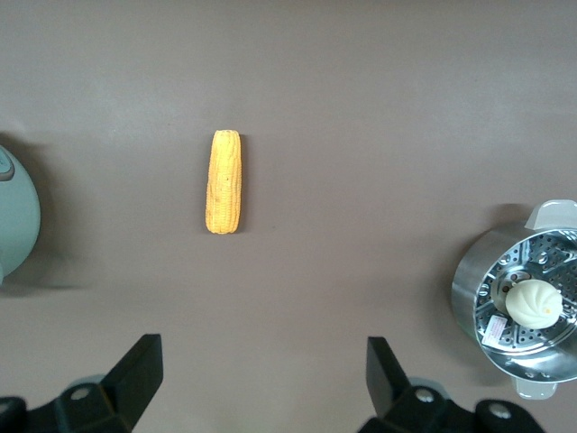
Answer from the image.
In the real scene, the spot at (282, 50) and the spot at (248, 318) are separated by 17.0 inches, point to point.
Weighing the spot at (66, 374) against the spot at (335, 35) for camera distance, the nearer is the spot at (335, 35).
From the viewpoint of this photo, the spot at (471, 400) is 24.2 inches away.
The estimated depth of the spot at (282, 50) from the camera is 20.6 inches.
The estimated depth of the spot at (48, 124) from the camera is 21.4 inches.
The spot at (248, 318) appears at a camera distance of 23.3 inches.
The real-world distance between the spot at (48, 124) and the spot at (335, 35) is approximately 18.4 inches.
